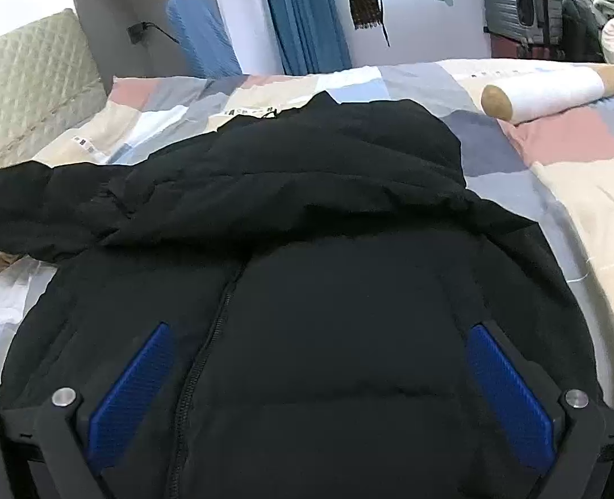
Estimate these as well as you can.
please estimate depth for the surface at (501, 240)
The surface at (501, 240) sits about 10.3 in away.

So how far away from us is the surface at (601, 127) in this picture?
The camera is 16.3 in from the surface at (601, 127).

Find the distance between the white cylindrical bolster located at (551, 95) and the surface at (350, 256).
It comes to 19.3 in.

